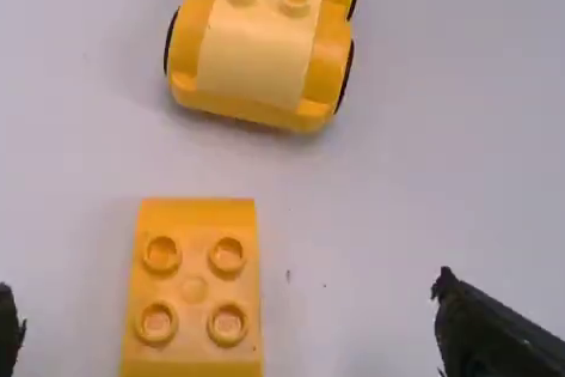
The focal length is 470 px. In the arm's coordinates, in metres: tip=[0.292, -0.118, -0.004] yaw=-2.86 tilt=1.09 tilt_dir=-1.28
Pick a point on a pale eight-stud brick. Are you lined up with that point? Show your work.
Pale eight-stud brick: pixel (266, 28)
Where the gripper would land if it went straight down: (230, 325)
Error right in the image ≈ 0.012 m
Error up in the image ≈ 0.082 m
Image right, in the arm's axes = (cos(yaw), sin(yaw)) = (cos(-2.86), sin(-2.86)) = (-0.961, -0.278)
Image up, in the arm's axes = (-sin(yaw), cos(yaw)) = (0.278, -0.961)
Move = error right · image right + error up · image up = 0.012 · (-0.961, -0.278) + 0.082 · (0.278, -0.961) = (0.011, -0.082) m
Goal = tip + move = (0.292, -0.118) + (0.011, -0.082) = (0.303, -0.200) m
Distance to move = √(0.011² + (-0.082)²) = 0.083 m
Lined up (within 0.02 m)? 0.083 ≥ 0.02, so no
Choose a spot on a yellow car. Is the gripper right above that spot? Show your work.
Yellow car: pixel (253, 61)
Where the gripper would land if it went straight down: (230, 325)
Error right in the image ≈ 0.008 m
Error up in the image ≈ 0.073 m
Image right, in the arm's axes = (cos(yaw), sin(yaw)) = (cos(-2.86), sin(-2.86)) = (-0.961, -0.278)
Image up, in the arm's axes = (-sin(yaw), cos(yaw)) = (0.278, -0.961)
Move = error right · image right + error up · image up = 0.008 · (-0.961, -0.278) + 0.073 · (0.278, -0.961) = (0.013, -0.072) m
Goal = tip + move = (0.292, -0.118) + (0.013, -0.072) = (0.305, -0.190) m
Distance to move = √(0.013² + (-0.072)²) = 0.073 m
Lined up (within 0.02 m)? 0.073 ≥ 0.02, so no
